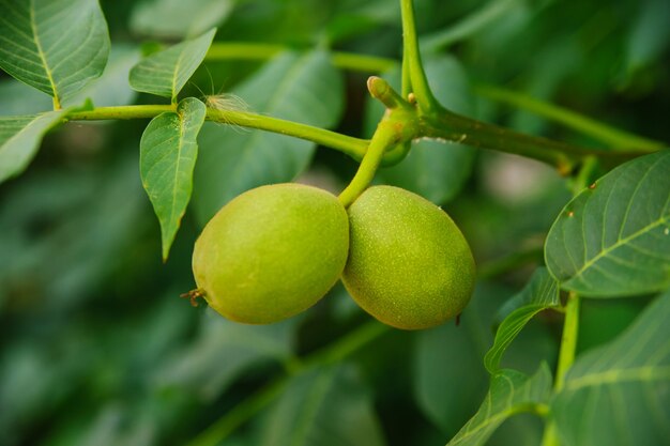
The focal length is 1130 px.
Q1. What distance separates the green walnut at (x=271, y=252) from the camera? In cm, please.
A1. 30.5 cm

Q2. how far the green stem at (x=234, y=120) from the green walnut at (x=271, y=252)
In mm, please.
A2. 42 mm

